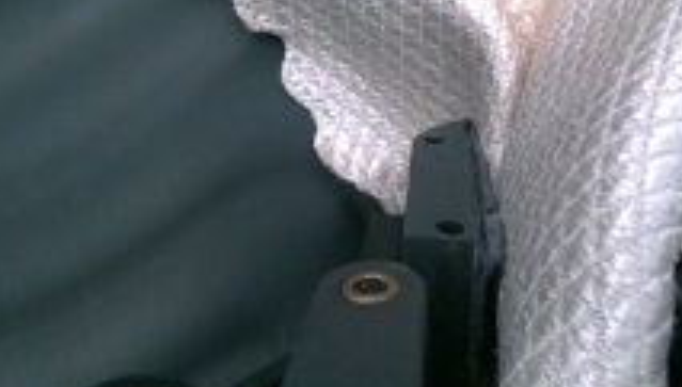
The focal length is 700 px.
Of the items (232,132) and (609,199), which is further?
(232,132)

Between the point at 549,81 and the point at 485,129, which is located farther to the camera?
the point at 485,129

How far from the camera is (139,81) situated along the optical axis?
0.651 feet

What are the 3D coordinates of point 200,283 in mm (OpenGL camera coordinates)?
(-34, -22, -180)

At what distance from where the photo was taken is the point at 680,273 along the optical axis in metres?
0.075

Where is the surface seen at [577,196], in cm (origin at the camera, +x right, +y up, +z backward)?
(2.8, 0.0, -7.8)

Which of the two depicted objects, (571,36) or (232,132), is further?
(232,132)

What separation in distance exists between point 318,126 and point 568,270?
0.356 ft

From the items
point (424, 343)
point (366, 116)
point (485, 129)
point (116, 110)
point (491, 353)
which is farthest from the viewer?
point (116, 110)

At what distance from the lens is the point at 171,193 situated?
189mm

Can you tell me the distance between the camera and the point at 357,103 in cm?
17.1

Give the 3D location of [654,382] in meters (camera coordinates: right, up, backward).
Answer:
(0.032, -0.020, -0.069)

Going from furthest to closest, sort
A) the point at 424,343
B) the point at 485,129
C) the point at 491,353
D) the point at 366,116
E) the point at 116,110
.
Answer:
the point at 116,110 > the point at 366,116 > the point at 485,129 > the point at 491,353 > the point at 424,343

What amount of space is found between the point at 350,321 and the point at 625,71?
0.044m

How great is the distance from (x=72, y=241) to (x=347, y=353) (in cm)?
14.5

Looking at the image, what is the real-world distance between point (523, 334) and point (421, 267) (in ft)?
0.049

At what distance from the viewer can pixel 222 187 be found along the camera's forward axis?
7.31 inches

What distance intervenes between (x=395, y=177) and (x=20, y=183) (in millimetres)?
105

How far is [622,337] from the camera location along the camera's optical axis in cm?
6.9

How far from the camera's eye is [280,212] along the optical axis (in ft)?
0.585

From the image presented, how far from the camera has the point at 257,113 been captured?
7.29 inches

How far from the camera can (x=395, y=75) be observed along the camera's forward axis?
16.1 cm

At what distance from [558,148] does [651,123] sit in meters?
0.014
